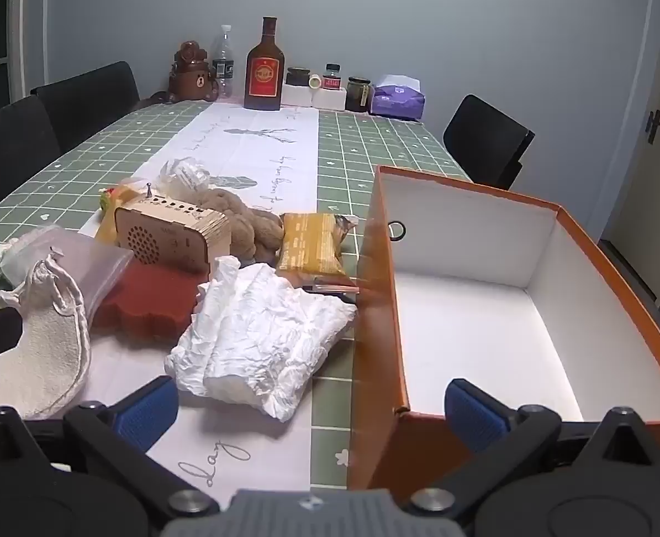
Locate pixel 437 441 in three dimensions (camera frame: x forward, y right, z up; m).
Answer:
(0.163, 0.047, -0.074)

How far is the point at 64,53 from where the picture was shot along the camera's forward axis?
102.3cm

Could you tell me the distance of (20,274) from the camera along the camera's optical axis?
0.318m

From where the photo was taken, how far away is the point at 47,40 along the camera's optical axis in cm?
98.8

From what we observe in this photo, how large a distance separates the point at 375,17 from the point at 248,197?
83.1 centimetres

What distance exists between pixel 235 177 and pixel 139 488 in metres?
0.608

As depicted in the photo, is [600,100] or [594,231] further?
[594,231]

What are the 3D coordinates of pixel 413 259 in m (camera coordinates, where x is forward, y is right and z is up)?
(0.459, 0.094, 0.011)

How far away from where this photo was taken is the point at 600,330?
0.308m

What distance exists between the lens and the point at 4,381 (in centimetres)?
24.6

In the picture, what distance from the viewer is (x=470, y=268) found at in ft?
1.507

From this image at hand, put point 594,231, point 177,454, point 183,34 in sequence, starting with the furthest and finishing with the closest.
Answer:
point 594,231 → point 183,34 → point 177,454

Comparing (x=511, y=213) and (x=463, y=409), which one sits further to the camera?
(x=511, y=213)

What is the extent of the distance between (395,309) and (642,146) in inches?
118.50

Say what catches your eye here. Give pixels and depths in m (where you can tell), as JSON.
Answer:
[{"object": "crumpled white cloth", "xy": [259, 336], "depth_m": 0.285}, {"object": "brown yarn", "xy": [245, 225], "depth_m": 0.396}, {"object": "orange box", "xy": [375, 330]}, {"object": "yellow packet", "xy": [311, 245], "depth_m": 0.409}]

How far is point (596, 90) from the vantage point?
44.83 inches

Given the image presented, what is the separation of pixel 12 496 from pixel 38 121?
0.809 m

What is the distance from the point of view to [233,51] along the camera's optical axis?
108.6 cm
